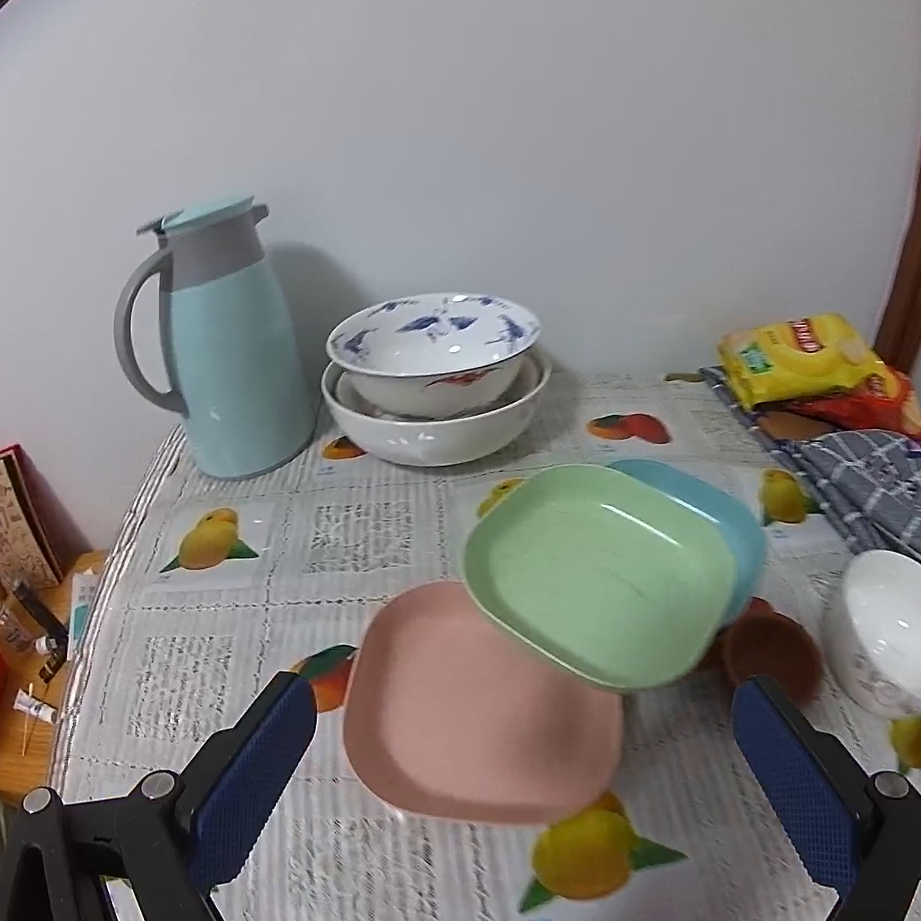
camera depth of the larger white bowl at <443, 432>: 35 cm
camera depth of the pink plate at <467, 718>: 26 cm
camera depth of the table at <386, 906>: 19 cm
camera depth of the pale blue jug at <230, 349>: 33 cm
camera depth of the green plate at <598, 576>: 30 cm
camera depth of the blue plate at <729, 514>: 36 cm
